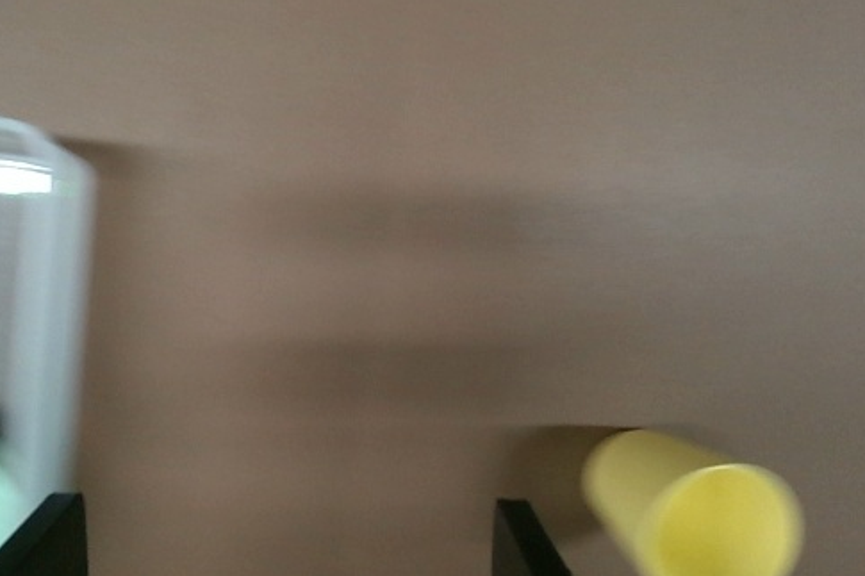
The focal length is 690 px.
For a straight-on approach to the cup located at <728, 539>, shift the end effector 217mm to the right and 94mm down.
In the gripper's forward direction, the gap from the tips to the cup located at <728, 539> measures 190mm.
